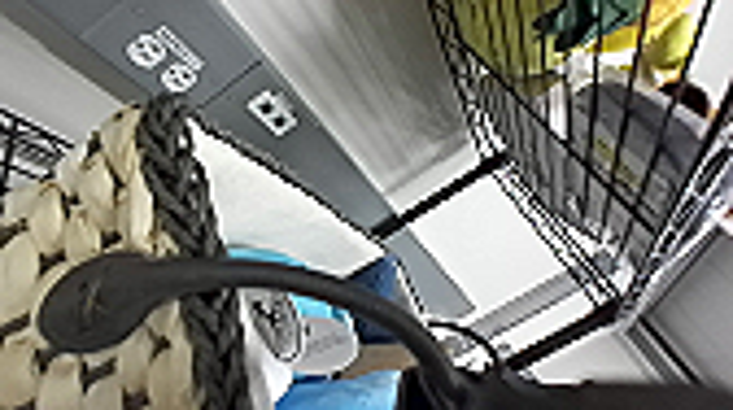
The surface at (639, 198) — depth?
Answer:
0.317 metres
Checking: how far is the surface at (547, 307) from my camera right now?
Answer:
2.115 metres
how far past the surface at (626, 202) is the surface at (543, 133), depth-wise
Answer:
0.106 metres
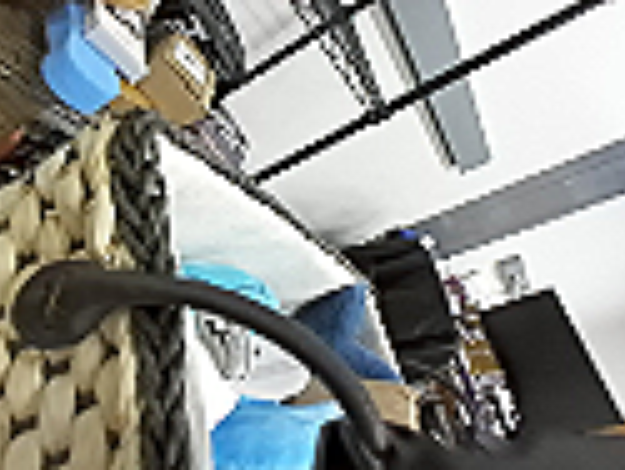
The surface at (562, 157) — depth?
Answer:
1.848 metres
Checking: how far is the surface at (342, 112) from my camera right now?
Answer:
1.439 metres
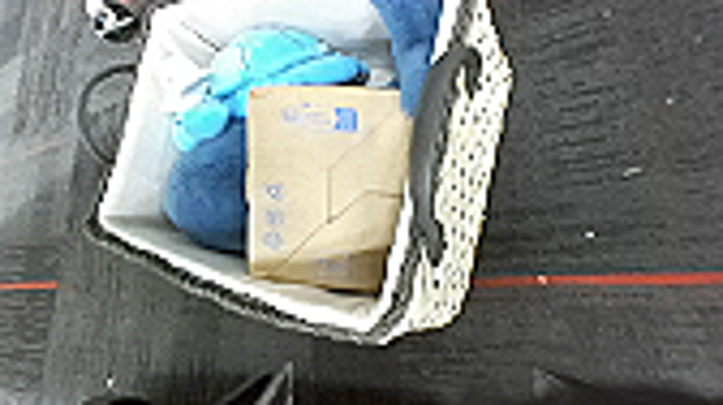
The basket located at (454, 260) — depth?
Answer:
0.327 metres
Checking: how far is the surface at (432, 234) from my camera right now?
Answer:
0.246 metres
